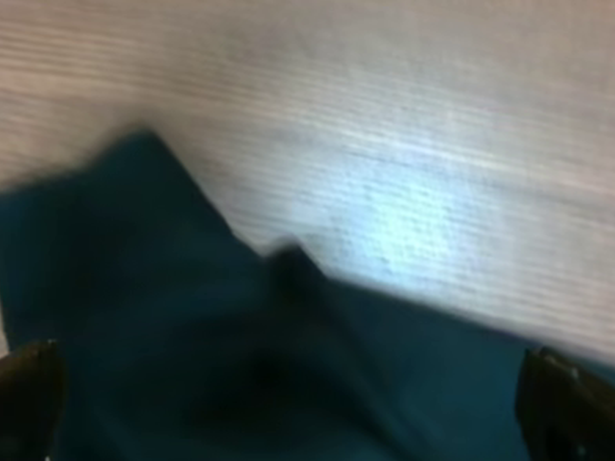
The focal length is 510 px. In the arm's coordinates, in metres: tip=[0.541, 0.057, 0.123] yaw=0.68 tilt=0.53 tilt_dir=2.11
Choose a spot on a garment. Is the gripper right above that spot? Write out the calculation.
Garment: pixel (248, 366)
Spot straight below the gripper: (266, 287)
Gap right in the picture ≈ -0.007 m
Gap up in the picture ≈ -0.034 m
Picture right, in the arm's axes = (cos(yaw), sin(yaw)) = (cos(0.68), sin(0.68)) = (0.778, 0.629)
Picture up, in the arm's axes = (-sin(yaw), cos(yaw)) = (-0.629, 0.778)
Move = gap right × picture right + gap up × picture up = -0.007 × (0.778, 0.629) + (-0.034) × (-0.629, 0.778) = (0.016, -0.031) m
Target = tip + move = (0.541, 0.057) + (0.016, -0.031) = (0.557, 0.026) m
Distance to move = √(0.016² + (-0.031)²) = 0.035 m
Lined up (within 0.02 m)? 0.035 ≥ 0.02, so no
